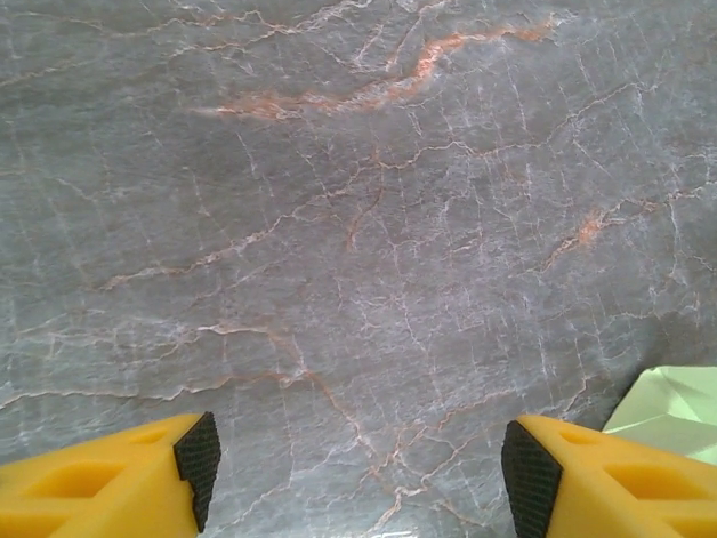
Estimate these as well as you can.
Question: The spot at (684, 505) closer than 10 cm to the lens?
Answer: yes

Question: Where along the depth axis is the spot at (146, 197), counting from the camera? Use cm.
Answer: 15.5 cm

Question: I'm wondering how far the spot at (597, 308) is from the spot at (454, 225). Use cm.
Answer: 9.0 cm

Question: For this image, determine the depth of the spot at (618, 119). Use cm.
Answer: 23.3 cm

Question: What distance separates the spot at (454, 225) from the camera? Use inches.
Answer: 7.7 in

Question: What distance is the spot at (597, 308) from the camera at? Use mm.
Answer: 222 mm

